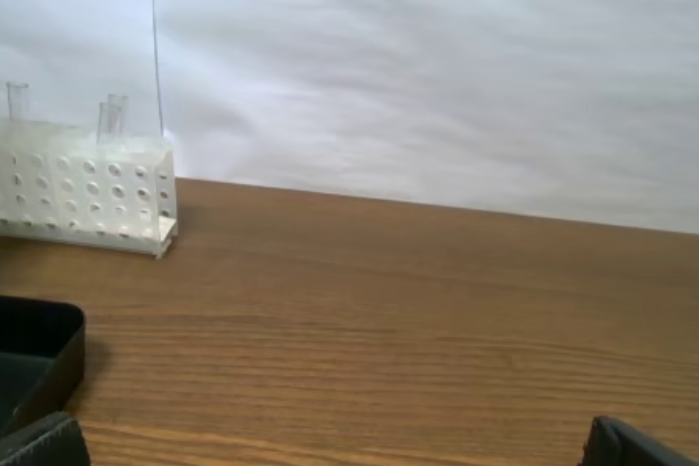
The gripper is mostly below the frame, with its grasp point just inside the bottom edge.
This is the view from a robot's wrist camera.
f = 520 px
Q: Is the rack at pixel x=62, y=189 sitting left or right of the fingertips?
Options: left | right
A: left
Q: What's the remaining forward stroke to the rack at pixel x=62, y=189?
Options: 70.9 cm | 35.7 cm
A: 35.7 cm
